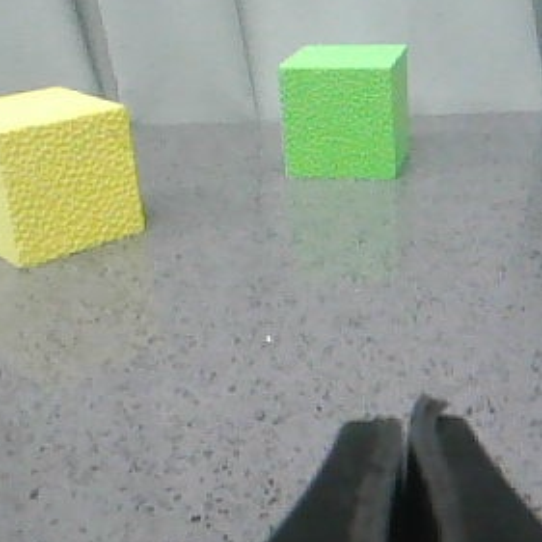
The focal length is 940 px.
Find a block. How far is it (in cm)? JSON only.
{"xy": [39, 159], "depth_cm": 40.4}
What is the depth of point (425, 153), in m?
0.551
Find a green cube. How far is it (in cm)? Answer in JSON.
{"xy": [344, 91], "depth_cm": 49.2}
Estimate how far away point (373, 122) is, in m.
0.496
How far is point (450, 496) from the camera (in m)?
0.096
